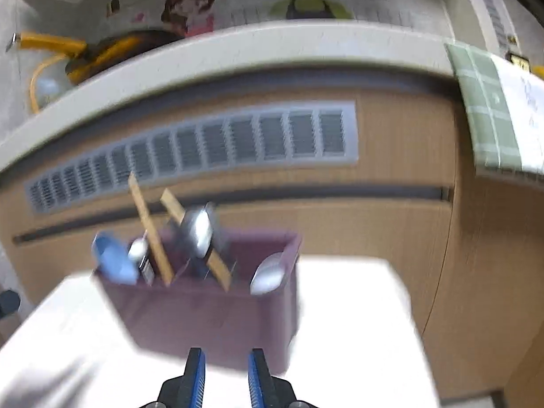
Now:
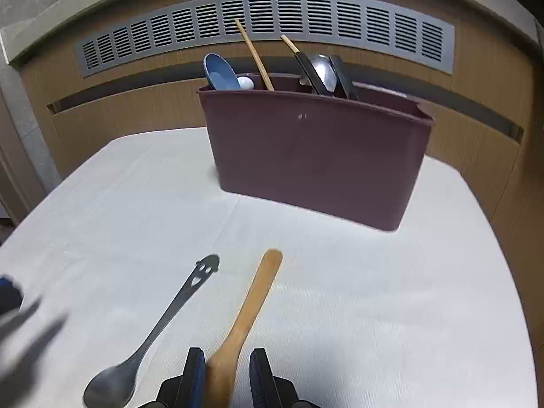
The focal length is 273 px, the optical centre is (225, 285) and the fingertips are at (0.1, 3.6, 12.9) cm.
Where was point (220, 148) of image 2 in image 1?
[124, 319]
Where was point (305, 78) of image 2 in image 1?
[183, 245]
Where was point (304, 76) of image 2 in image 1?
[182, 242]
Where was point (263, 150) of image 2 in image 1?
[152, 325]
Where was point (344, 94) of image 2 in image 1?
[216, 254]
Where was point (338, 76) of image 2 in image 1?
[212, 234]
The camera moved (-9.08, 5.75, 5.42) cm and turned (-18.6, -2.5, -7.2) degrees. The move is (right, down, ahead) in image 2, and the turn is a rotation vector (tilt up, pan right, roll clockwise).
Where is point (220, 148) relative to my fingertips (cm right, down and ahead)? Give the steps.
Match in image 1: (124, 319)
Lens distortion: too large to triangulate
Estimated depth ≈ 22.3 cm
Right of the camera ≈ -0.5 cm
Down from the camera ≈ -12.3 cm
From the fingertips = (right, down, depth) − fingertips = (-0.5, -12.3, 22.3) − (0.1, 3.6, 12.9) = (-0.6, -15.9, 9.4) cm
Between the fingers? no
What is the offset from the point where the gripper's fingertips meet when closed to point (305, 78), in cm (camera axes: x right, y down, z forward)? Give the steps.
Match in image 1: (183, 245)
Lens distortion: too large to triangulate
Estimated depth ≈ 18.4 cm
Right of the camera ≈ 7.2 cm
Down from the camera ≈ -18.5 cm
From the fingertips = (right, down, depth) − fingertips = (7.2, -18.5, 18.4) − (0.1, 3.6, 12.9) = (7.1, -22.1, 5.5) cm
Between the fingers? no
